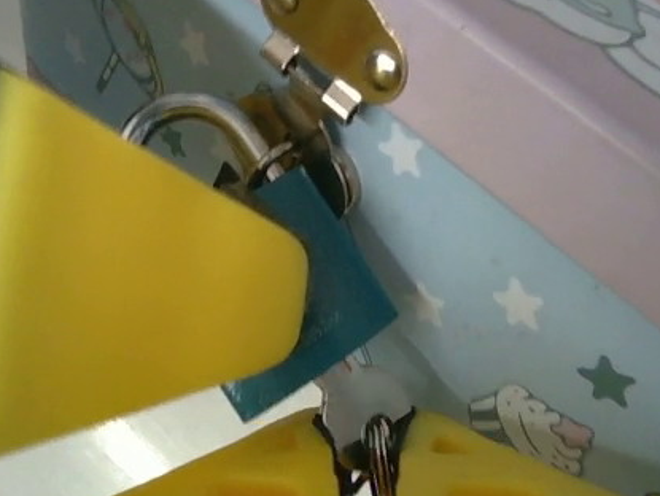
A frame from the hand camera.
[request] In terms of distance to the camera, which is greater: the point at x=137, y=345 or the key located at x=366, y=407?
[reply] The key located at x=366, y=407
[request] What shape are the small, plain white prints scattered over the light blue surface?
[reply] They are star-shaped.
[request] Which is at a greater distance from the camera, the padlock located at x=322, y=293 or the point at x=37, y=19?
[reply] The point at x=37, y=19
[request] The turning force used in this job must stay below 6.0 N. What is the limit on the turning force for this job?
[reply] The turning force must stay below 6.0 N.
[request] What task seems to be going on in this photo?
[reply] Unlocking a padlock with a key
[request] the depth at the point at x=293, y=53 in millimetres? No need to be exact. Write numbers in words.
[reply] Eighty-one millimetres
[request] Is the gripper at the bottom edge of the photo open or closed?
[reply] It is closed, gripping something between its yellow fingers.
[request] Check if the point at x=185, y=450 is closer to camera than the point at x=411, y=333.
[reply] No
